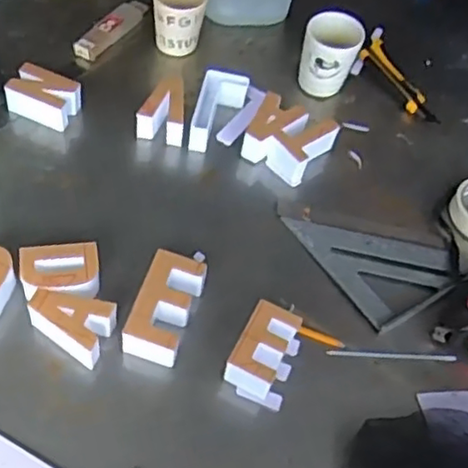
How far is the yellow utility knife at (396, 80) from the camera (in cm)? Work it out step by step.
Edge pixels: (373, 32), (436, 122)
Real size across the line of sight ≈ 15.2 cm
Apparent size = √((436 − 373)² + (122 − 32)²) = 110 px
Focal length ≈ 660 px
Depth = focal length × real size / apparent size = 660 × 15.2 / 110 = 91.2 cm
